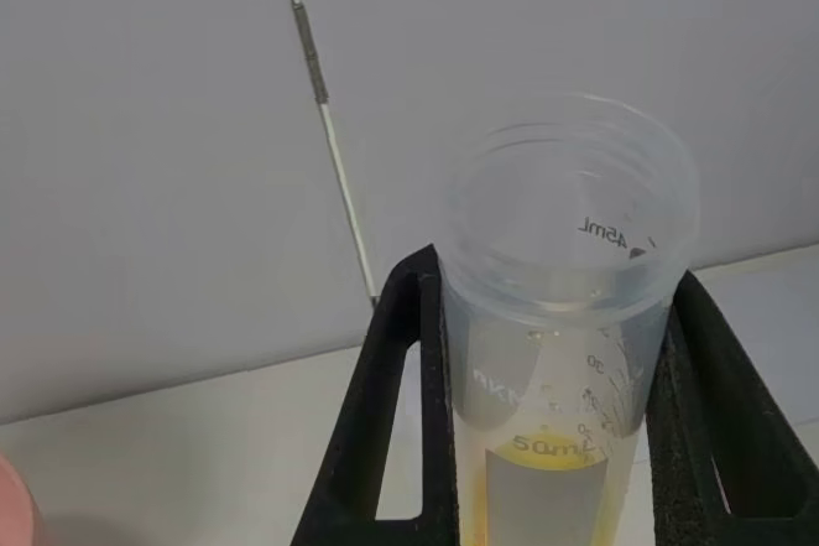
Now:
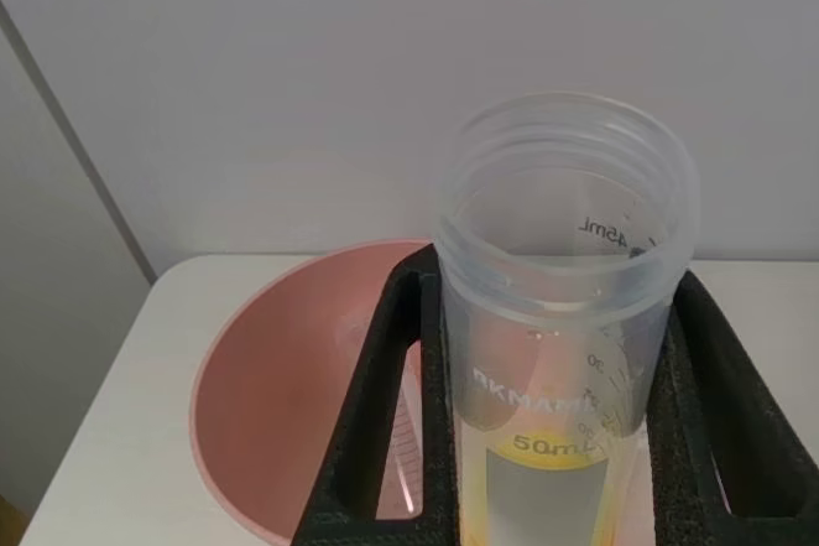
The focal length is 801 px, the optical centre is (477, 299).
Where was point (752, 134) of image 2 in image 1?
[236, 256]
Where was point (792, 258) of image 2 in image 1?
[336, 350]
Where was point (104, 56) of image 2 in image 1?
out of view
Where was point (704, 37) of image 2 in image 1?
[140, 186]
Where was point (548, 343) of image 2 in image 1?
moved
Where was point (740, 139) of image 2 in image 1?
[227, 263]
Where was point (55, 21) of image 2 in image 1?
out of view
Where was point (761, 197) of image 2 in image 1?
[277, 306]
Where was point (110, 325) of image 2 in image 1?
out of view
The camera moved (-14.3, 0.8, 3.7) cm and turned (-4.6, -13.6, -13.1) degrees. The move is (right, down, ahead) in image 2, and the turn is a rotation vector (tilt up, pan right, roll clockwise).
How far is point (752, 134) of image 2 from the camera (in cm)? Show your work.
Same point in image 1: (236, 256)
Lens distortion: small
With the camera's turn undone = (236, 256) rotated by (4.6, 13.6, 13.1) degrees = (453, 164)
Disparity in x = 453 − 752 = -299 px
Pixels from centre = 453 − 477 = -24 px
Depth = (focal length × move right − pixels from centre × move ahead) ÷ disparity = (801 × (-14.3) − (-24) × 3.7) ÷ (-299) = (-11454.3 − (-88.8)) ÷ (-299) = -11365.5 ÷ (-299) = 38.0 cm
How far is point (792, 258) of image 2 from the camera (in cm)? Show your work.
Same point in image 1: (336, 350)
Lens distortion: small
With the camera's turn undone = (336, 350) rotated by (4.6, 13.6, 13.1) degrees = (526, 274)
Disparity in x = 526 − 792 = -266 px
Pixels from centre = 526 − 477 = 49 px
Depth = (focal length × move right − pixels from centre × move ahead) ÷ disparity = (801 × (-14.3) − 49 × 3.7) ÷ (-266) = (-11454.3 − 181.3) ÷ (-266) = -11635.6 ÷ (-266) = 43.7 cm
